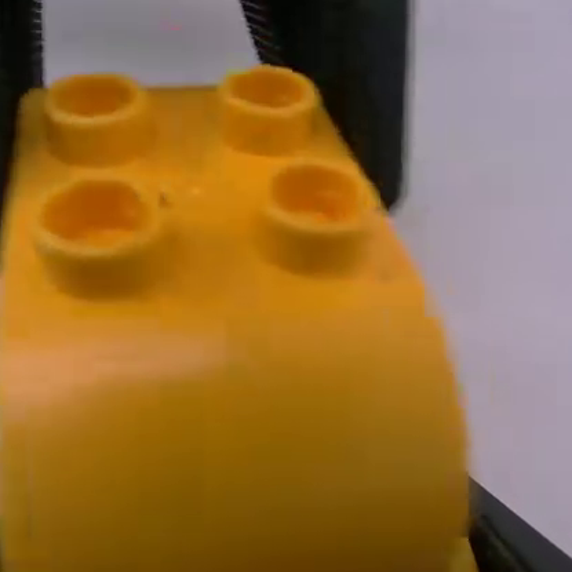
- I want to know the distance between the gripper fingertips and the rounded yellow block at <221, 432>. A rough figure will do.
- 0.06 m.
